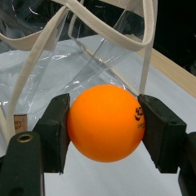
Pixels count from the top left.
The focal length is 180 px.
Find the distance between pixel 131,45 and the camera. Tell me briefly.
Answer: Pixel 131,45 has a depth from the camera of 0.160 m.
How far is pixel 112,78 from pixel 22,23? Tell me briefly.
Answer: The straight-line distance between pixel 112,78 and pixel 22,23 is 0.209 m.
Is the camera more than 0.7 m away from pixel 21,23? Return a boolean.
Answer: False
